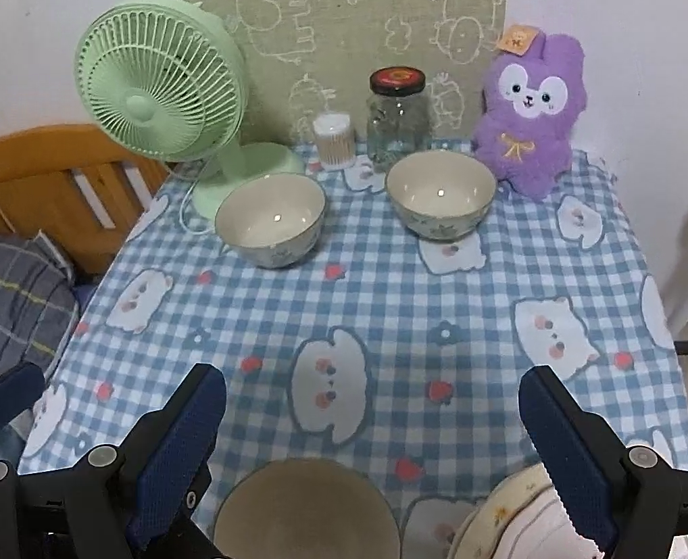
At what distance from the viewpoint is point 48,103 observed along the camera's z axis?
61.6 cm

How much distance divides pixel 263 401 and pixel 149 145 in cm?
30.8

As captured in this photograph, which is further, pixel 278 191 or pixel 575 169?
pixel 575 169

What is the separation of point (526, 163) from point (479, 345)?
9.78 inches

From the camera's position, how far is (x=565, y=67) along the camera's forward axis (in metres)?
0.414

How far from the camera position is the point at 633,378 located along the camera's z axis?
329mm

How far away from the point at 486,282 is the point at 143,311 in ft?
1.315

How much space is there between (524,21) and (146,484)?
597mm

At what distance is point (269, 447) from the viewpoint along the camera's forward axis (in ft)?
1.143

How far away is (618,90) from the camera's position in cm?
47.3

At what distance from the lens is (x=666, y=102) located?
1.512 ft

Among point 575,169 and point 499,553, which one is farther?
point 575,169

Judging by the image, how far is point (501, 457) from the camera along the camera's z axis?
12.29 inches

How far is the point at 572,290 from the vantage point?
40.9cm

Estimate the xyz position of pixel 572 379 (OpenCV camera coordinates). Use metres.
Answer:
(0.214, 0.098, 0.344)

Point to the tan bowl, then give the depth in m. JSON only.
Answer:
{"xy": [305, 543], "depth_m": 0.258}

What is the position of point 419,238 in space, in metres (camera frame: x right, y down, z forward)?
(0.089, -0.048, 0.489)
